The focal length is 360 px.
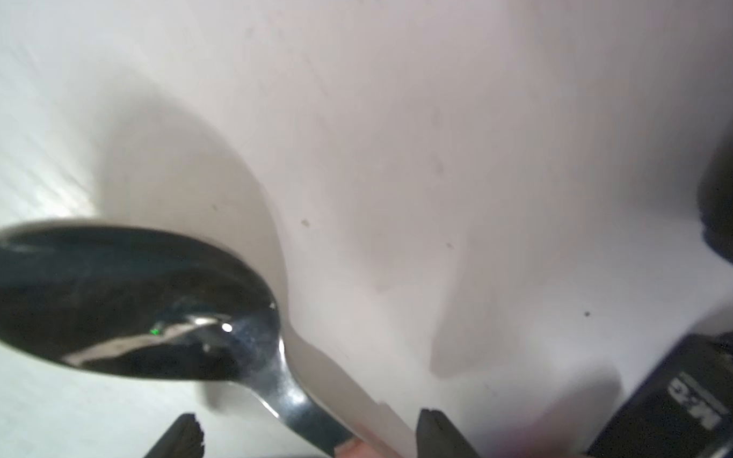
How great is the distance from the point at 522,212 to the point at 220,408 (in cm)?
9.3

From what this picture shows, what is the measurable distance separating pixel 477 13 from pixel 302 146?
0.126 ft

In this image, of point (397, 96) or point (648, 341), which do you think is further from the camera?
point (648, 341)

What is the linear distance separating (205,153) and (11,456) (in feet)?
0.341

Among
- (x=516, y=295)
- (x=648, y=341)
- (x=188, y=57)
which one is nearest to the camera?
(x=188, y=57)

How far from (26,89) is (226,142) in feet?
0.110

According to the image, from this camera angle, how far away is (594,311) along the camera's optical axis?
113 millimetres

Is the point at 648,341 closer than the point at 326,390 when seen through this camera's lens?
No

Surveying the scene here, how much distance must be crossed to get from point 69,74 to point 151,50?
0.048ft

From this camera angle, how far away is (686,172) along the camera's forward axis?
0.096 m

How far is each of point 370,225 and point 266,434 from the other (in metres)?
0.071

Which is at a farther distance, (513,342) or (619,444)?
(619,444)

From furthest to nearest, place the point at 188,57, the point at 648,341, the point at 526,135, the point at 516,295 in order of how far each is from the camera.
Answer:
the point at 648,341, the point at 516,295, the point at 526,135, the point at 188,57

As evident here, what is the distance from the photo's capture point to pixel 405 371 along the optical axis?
0.107 metres

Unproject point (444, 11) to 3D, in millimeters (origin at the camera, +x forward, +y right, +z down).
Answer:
(66, 13, -36)

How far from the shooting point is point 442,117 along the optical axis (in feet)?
0.245

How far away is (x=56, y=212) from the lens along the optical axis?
0.063m

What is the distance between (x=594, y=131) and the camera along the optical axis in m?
0.085

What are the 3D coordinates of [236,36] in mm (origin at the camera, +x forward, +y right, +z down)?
(58, -22, -31)

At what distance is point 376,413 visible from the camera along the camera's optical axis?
0.371 feet

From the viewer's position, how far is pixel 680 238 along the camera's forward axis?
0.106 metres

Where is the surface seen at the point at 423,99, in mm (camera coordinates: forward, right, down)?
(72, 10, -24)

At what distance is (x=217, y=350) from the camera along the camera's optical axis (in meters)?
0.068
